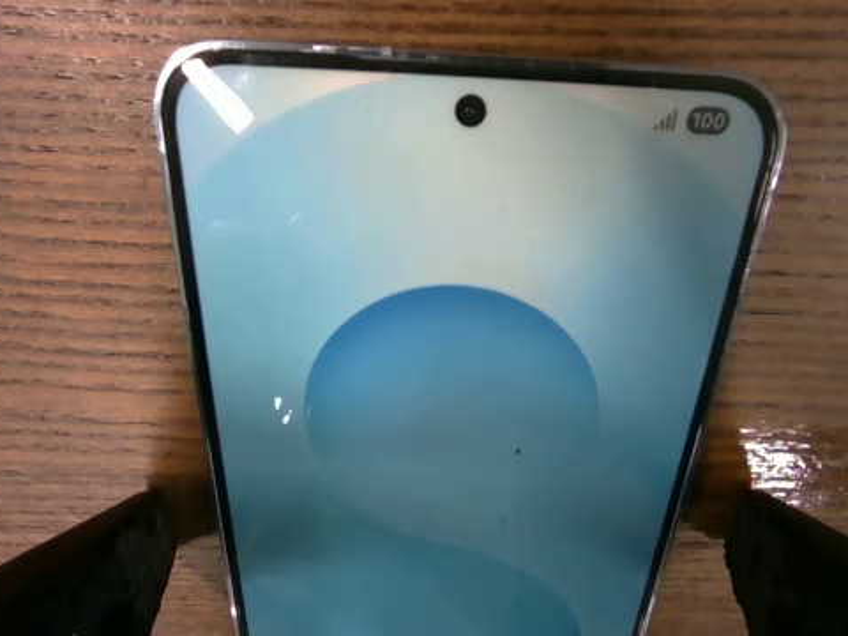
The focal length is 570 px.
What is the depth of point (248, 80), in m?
0.07
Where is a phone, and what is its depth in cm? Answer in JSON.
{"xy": [467, 221], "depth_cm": 7.4}
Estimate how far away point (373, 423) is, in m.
0.09
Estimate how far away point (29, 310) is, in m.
0.08
